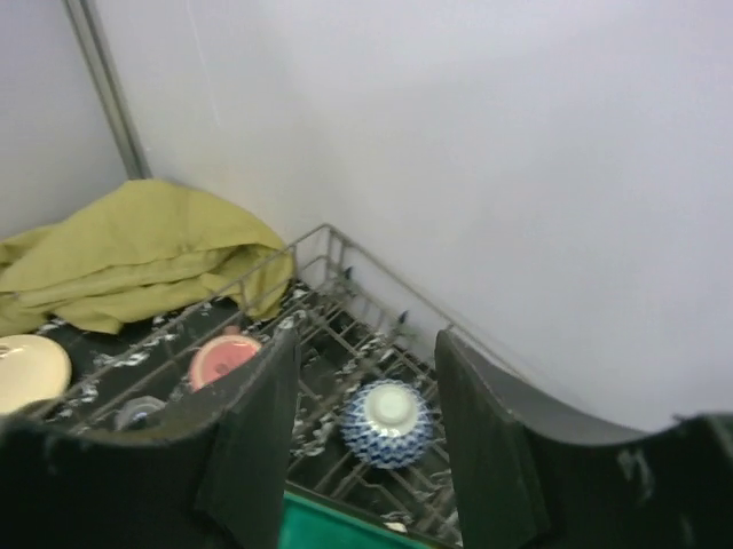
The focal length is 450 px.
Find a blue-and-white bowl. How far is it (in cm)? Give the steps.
Pixel: (385, 420)
Edge pixels: (341, 424), (431, 424)
Size in the image = 431 - 341 = 90 px
Actual size ≈ 11.0 cm
Depth = focal length · actual size / size in the image = 450 · 11.0 / 90 = 55.0 cm
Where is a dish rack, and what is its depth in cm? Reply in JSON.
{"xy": [368, 328], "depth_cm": 70.7}
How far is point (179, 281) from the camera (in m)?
0.71
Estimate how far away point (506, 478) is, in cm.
7.4
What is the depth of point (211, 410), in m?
0.08
